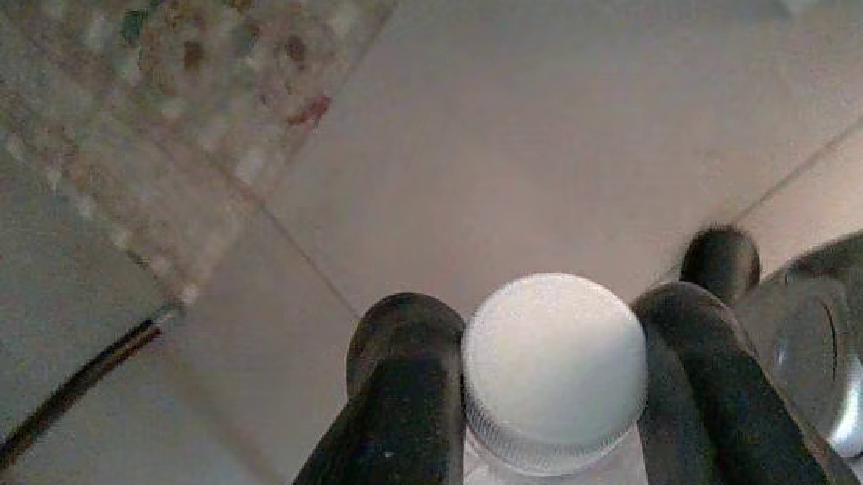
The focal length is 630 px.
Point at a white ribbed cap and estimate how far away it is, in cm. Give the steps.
Position in the image: (555, 353)
Edges: (554, 273), (554, 473)
Span in the image = 473 - 273 = 200 px
Physical span ≈ 3.0 cm
Depth = focal length × physical span / span in the image = 630 × 3.0 / 200 = 9.4 cm
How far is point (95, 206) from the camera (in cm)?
70.3
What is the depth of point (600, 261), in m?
0.600
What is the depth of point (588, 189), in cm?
59.1
